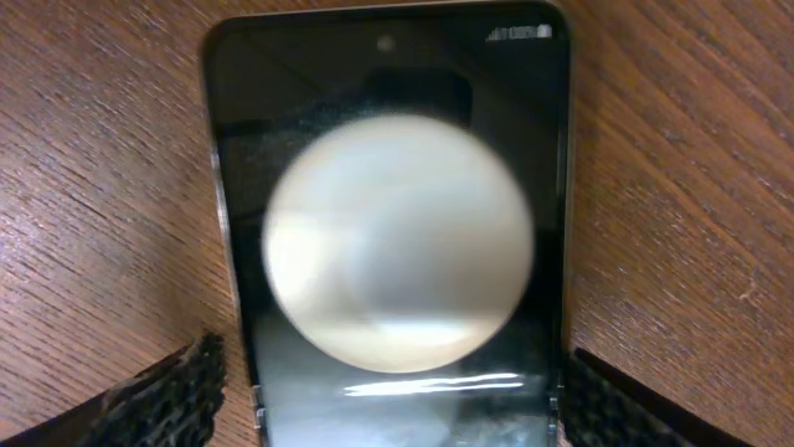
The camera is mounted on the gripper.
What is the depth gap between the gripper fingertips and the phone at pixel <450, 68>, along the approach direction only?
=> 1.6cm ahead.
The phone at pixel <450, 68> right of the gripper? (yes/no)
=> yes
